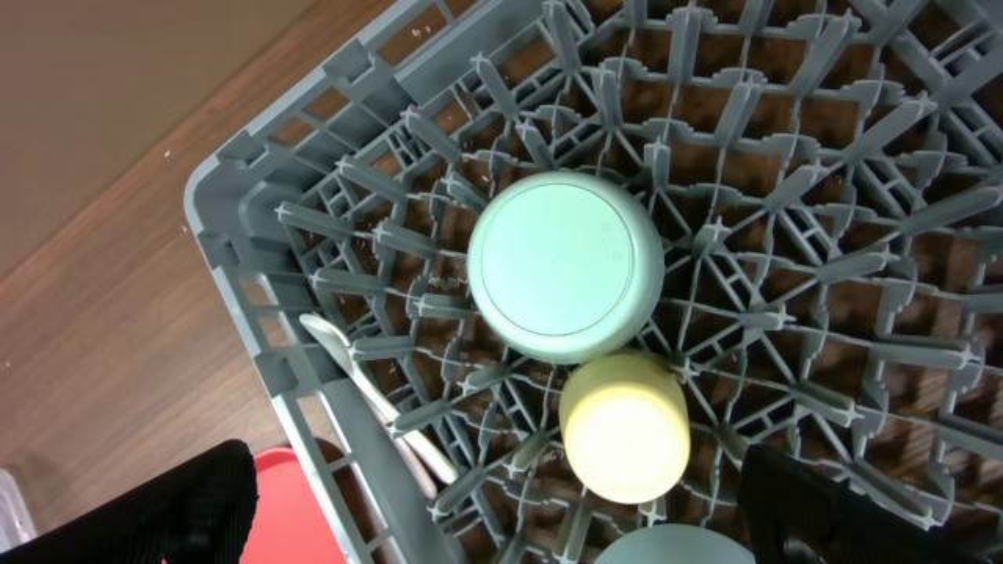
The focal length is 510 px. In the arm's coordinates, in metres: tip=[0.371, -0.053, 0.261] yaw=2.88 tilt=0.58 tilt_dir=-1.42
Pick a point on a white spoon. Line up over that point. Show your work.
White spoon: at (329, 336)
Going straight down, the gripper lands at: (582, 383)
Offset right in the image ≈ -0.179 m
Offset up in the image ≈ 0.022 m
Image right, in the arm's axes = (cos(yaw), sin(yaw)) = (cos(2.88), sin(2.88)) = (-0.966, 0.259)
Image up, in the arm's axes = (-sin(yaw), cos(yaw)) = (-0.259, -0.966)
Move = offset right · image right + offset up · image up = -0.179 · (-0.966, 0.259) + 0.022 · (-0.259, -0.966) = (0.167, -0.068) m
Goal = tip + move = (0.371, -0.053) + (0.167, -0.068) = (0.538, -0.121) m
Length of the move = √(0.167² + (-0.068)²) = 0.180 m
Lined up before the move (within 0.02 m)? 0.180 ≥ 0.02, so no
